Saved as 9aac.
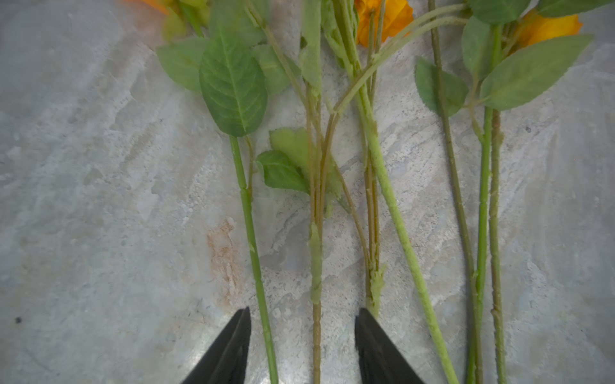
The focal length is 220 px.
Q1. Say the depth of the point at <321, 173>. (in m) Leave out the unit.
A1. 0.141

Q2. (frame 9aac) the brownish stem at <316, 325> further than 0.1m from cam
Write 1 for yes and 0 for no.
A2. 1

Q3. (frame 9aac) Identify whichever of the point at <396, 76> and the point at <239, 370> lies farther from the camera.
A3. point at <396, 76>

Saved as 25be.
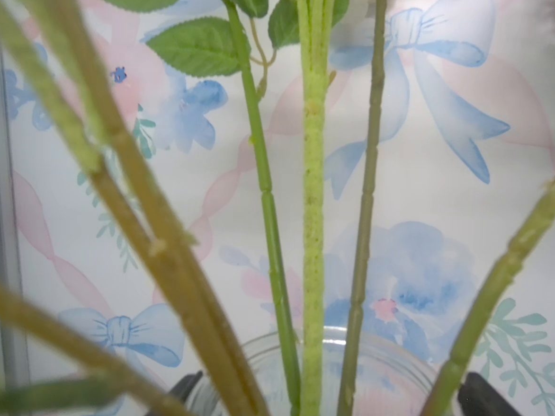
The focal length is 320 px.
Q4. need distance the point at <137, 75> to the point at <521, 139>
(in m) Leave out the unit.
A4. 0.352

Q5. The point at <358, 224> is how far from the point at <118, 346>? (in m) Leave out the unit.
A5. 0.272

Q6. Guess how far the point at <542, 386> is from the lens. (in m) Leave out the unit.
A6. 0.243

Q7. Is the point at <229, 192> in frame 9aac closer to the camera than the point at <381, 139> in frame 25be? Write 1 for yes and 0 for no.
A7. 1

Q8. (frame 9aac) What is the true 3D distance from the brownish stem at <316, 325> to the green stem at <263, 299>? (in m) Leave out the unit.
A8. 0.040

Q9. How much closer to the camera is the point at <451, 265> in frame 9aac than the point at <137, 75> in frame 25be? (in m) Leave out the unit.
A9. 0.164

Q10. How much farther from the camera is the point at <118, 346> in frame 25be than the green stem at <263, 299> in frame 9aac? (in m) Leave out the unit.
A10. 0.221

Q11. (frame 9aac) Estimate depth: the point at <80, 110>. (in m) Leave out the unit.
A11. 0.147

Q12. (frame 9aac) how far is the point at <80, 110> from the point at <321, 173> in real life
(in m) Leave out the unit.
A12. 0.170

